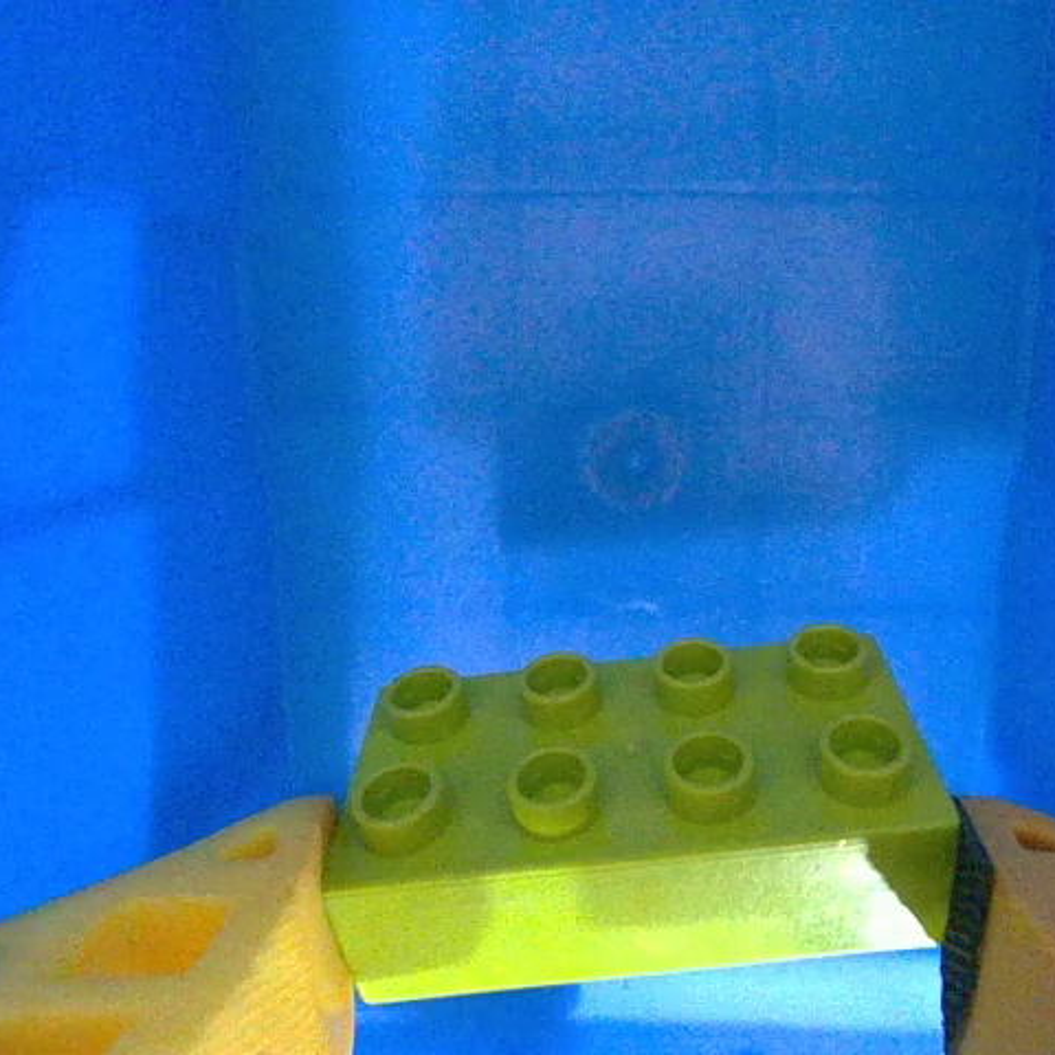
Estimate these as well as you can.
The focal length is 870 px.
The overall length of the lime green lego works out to 6.0 centimetres.
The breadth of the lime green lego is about 3.4 centimetres.
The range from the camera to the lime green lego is 8.2 centimetres.
